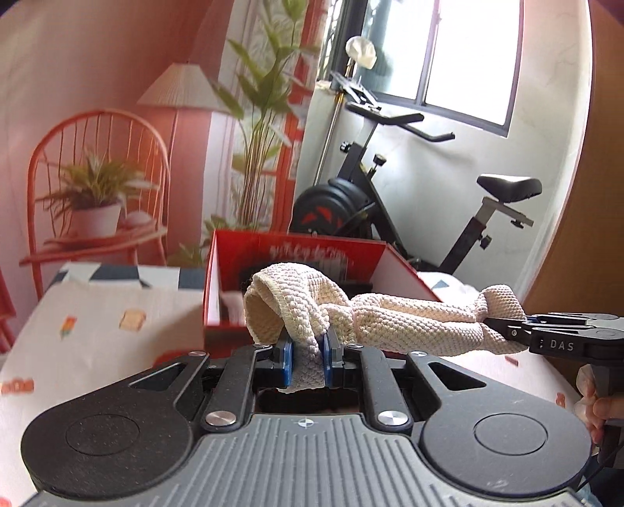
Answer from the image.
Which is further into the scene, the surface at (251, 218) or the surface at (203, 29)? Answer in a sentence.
Of the surface at (251, 218) and the surface at (203, 29), the one sitting further away is the surface at (251, 218).
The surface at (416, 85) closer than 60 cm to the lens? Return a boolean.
False
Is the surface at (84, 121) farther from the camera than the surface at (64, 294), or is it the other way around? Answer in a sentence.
In terms of distance to the camera, between the surface at (84, 121) and the surface at (64, 294) the larger belongs to the surface at (84, 121).
